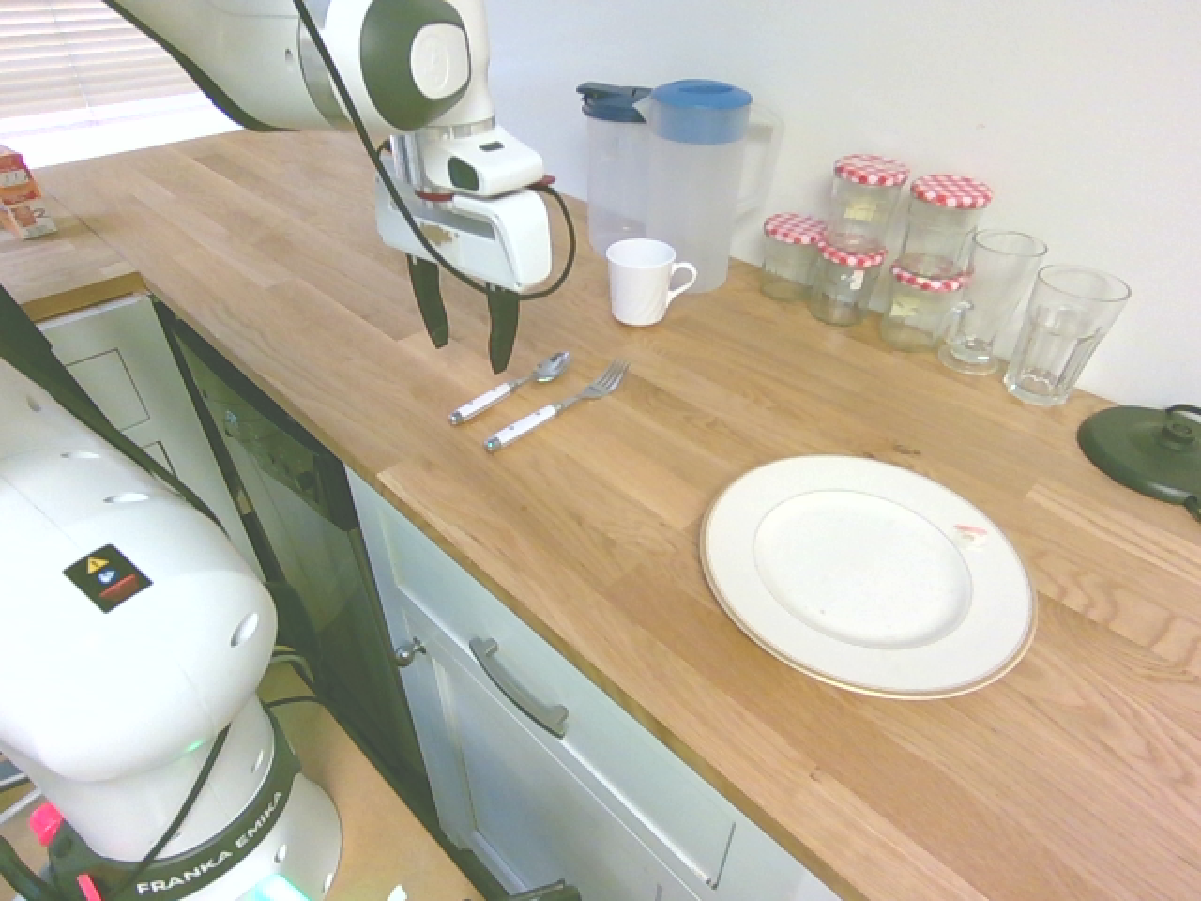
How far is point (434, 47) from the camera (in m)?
0.482
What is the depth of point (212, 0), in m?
0.464
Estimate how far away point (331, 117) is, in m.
0.495
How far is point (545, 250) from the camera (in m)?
0.611
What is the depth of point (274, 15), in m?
0.470
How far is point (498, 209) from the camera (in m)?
0.573
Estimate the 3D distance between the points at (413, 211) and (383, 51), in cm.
20.7
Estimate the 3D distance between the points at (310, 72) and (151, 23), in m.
0.089
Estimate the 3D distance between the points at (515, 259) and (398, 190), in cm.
15.0
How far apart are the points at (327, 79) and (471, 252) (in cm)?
18.2
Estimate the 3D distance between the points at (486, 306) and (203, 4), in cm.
28.9
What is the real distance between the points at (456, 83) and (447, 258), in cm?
16.8
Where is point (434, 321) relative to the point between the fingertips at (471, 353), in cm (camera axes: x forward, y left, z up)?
0.1, 3.7, 3.2
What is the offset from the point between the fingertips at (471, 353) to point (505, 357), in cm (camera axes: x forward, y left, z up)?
-3.2, -3.7, -0.8
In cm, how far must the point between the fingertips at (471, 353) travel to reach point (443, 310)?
5.2
